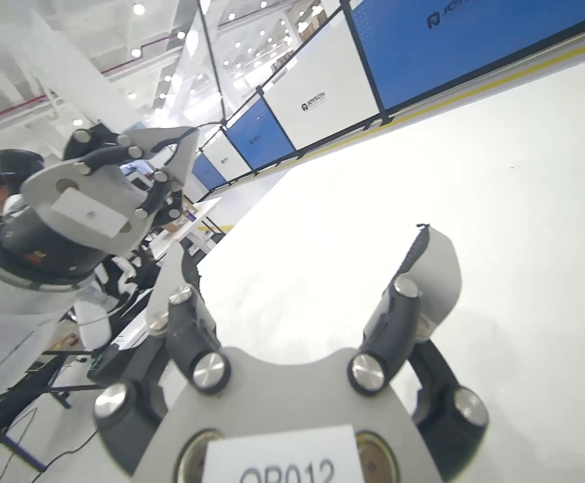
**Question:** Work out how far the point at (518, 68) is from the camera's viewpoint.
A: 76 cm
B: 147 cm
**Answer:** B

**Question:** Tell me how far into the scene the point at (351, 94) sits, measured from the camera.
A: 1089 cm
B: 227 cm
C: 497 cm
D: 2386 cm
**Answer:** B

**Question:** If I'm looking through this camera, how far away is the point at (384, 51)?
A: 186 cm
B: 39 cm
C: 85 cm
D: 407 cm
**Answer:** A

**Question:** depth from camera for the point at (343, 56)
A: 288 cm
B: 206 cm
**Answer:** B

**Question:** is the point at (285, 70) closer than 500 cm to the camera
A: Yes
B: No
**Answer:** A

